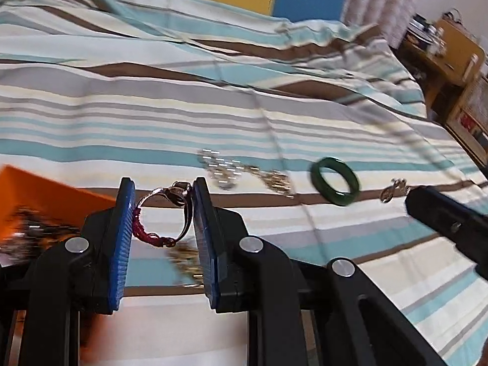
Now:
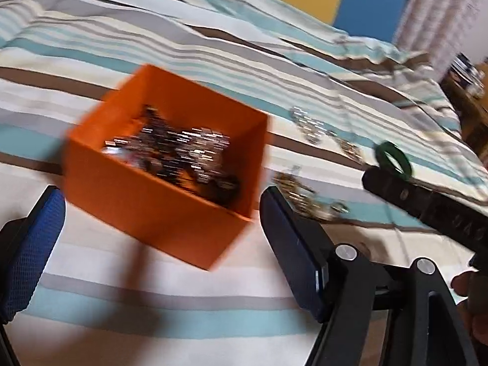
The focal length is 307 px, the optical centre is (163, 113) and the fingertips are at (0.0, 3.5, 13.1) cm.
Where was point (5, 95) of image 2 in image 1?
out of view
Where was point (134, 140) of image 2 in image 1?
[8, 244]
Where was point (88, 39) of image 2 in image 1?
out of view
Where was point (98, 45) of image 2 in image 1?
out of view
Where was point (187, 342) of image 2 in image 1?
out of view
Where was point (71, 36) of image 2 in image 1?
out of view
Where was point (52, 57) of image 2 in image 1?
out of view
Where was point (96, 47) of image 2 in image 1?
out of view
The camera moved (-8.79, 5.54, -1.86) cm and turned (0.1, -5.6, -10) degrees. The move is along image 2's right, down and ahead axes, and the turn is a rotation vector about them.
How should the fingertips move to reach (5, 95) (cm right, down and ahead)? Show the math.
Same point in image 1: out of view, so can't triangulate
Depth by eye ≈ 23.0 cm
Right of the camera ≈ -13.1 cm
Down from the camera ≈ -1.5 cm
Offset = (right, down, depth) - fingertips = (-13.1, -1.5, 23.0) - (0.0, 3.5, 13.1) = (-13.1, -5.0, 9.9) cm
Between the fingers? no
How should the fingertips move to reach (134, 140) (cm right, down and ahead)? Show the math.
Same point in image 1: (8, 244)
Lens distortion: too large to triangulate
Depth by eye ≈ 21.4 cm
Right of the camera = (x - centre x) · depth / focal length = (134 - 163) · 21.4 / 307 = -2.0 cm
Down from the camera = (y - centre y) · depth / focal length = (140 - 113) · 21.4 / 307 = 1.9 cm
Offset = (right, down, depth) - fingertips = (-2.0, 1.9, 21.4) - (0.0, 3.5, 13.1) = (-2.0, -1.6, 8.3) cm
Between the fingers? no
